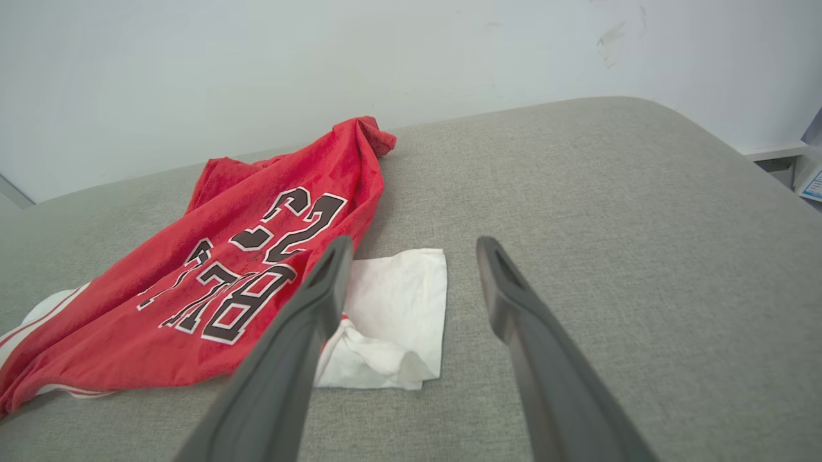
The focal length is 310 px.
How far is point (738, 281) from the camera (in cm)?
19.6
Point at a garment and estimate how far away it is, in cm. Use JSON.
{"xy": [161, 325], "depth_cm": 20.4}
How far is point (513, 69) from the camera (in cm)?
56.6
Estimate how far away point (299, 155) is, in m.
0.317
